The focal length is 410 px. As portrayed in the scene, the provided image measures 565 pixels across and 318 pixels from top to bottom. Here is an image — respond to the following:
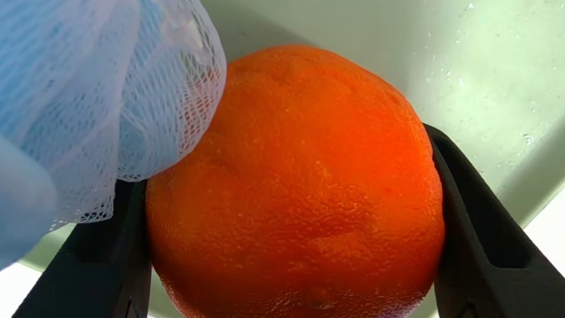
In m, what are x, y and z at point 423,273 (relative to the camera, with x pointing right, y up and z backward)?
(0.029, -0.024, -0.088)

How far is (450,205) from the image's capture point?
0.093 meters

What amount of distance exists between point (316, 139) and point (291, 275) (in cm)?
2.7

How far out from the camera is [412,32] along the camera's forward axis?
0.126 meters

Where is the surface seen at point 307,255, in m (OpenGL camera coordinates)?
(0.005, -0.018, -0.080)

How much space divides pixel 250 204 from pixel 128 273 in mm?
27

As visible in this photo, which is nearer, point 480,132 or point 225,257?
point 225,257

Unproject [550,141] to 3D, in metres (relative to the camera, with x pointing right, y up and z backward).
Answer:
(0.089, 0.006, -0.144)

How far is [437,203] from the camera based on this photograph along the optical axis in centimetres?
9.0

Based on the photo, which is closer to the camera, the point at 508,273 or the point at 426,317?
the point at 508,273

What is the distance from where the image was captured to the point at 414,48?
128 millimetres

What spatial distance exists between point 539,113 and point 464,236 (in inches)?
3.04

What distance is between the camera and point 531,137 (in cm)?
14.3

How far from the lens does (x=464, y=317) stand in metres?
0.084

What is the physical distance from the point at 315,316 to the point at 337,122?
0.039m

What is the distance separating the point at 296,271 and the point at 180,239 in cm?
2.4

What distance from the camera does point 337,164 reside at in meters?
0.082

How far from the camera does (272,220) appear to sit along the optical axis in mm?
79

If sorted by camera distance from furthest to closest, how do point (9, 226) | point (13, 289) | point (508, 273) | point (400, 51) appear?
point (13, 289) → point (400, 51) → point (508, 273) → point (9, 226)

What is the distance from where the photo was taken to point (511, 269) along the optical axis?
7.9cm

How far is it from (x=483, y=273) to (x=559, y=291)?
12 millimetres

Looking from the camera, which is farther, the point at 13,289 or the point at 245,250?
the point at 13,289

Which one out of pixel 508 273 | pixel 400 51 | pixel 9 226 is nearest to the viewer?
pixel 9 226
